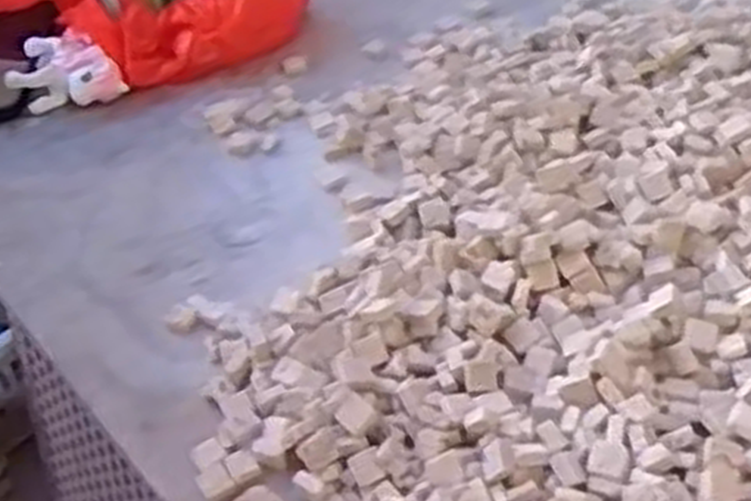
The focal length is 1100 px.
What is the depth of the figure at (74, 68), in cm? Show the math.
Endpoints: (5, 84), (117, 64)
Actual span ~ 8.2 cm
Span in pixels = sqrt((117 - 5)**2 + (84 - 64)**2) = 114 px
Distance from the camera = focal length * actual span / span in pixels = 1100 * 8.2 / 114 = 79.1 cm
